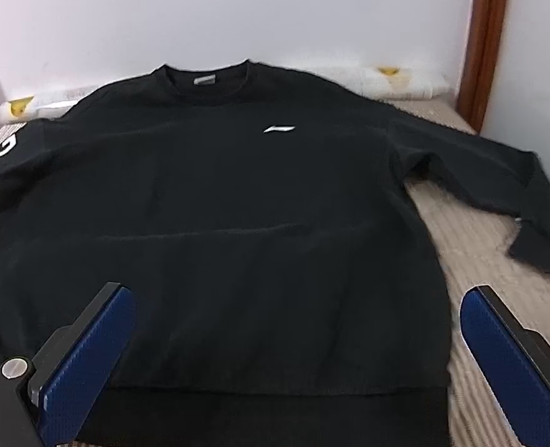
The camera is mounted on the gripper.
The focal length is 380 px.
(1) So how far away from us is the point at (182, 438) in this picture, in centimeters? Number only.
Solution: 25.4
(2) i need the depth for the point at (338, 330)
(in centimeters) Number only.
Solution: 31.4
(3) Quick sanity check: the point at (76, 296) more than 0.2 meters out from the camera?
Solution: yes
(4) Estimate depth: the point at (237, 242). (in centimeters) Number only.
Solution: 38.2
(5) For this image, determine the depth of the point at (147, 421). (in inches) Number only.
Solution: 10.2
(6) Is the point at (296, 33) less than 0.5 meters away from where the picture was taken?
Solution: no
